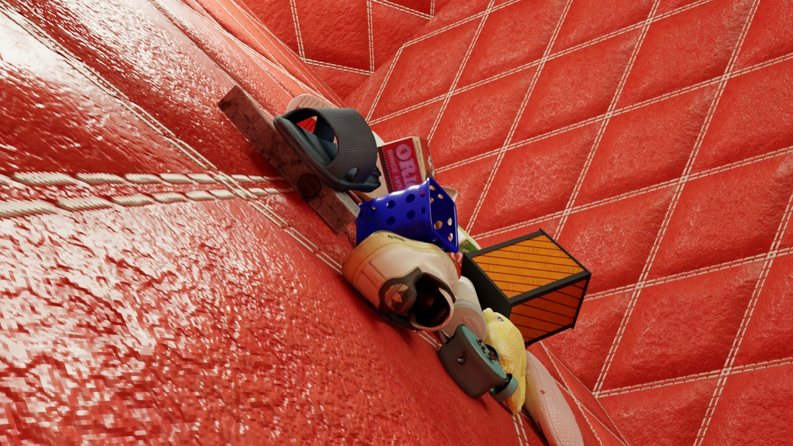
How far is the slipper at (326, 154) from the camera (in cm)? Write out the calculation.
Opposite edges: (302, 107), (369, 192)
Physical size across the line of sight ≈ 14.2 cm
Apparent size = √((369 − 302)² + (192 − 107)²) = 108 px
Focal length ≈ 570 px
Depth = focal length × physical size / apparent size = 570 × 14.2 / 108 = 74.9 cm
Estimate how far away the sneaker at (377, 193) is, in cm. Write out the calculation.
Opposite edges: (304, 94), (385, 195)
Physical size across the line of sight ≈ 23.8 cm
Apparent size = √((385 − 304)² + (195 − 94)²) = 129 px
Depth = focal length × physical size / apparent size = 570 × 23.8 / 129 = 105.2 cm
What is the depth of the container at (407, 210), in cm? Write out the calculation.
Opposite edges: (357, 215), (457, 215)
Physical size across the line of sight ≈ 13.4 cm
Apparent size = 457 − 357 = 100 px
Depth = focal length × physical size / apparent size = 570 × 13.4 / 100 = 76.4 cm
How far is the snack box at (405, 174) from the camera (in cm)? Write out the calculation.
Opposite edges: (382, 145), (460, 275)
Physical size across the line of sight ≈ 23.4 cm
Apparent size = √((460 − 382)² + (275 − 145)²) = 152 px
Depth = focal length × physical size / apparent size = 570 × 23.4 / 152 = 87.8 cm
